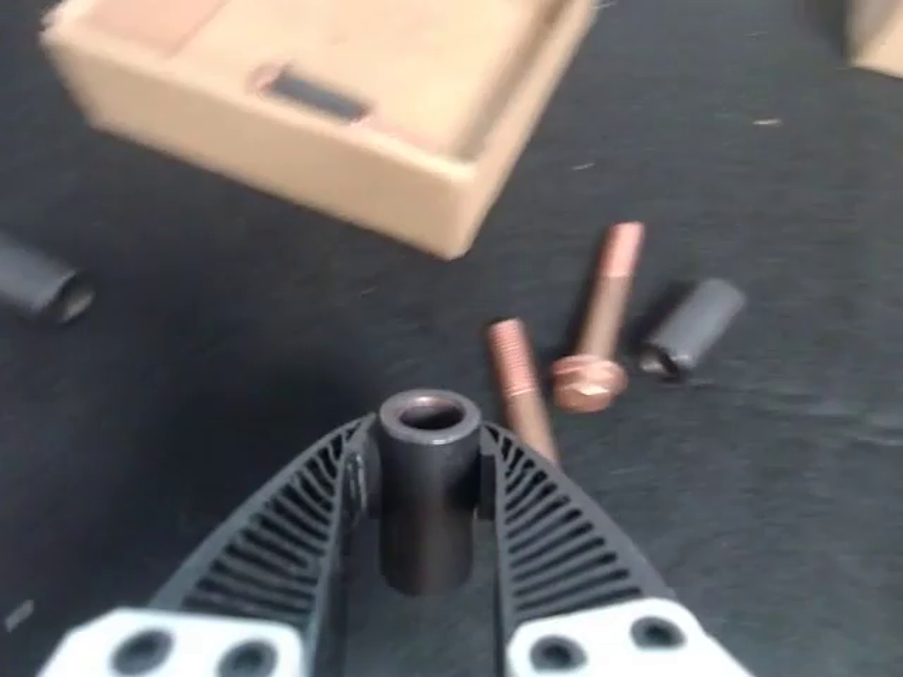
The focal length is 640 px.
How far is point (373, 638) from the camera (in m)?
0.17
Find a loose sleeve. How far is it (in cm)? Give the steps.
Pixel: (692, 325)
Opposite edges: (669, 311), (711, 346)
Size in the image = √((711 - 669)² + (346 - 311)²) = 55 px
Real size ≈ 1.9 cm
Depth = focal length · real size / size in the image = 640 · 1.9 / 55 = 22.1 cm
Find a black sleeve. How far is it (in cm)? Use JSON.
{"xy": [426, 494], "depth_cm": 12.1}
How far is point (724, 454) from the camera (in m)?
0.21
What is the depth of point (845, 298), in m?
0.24
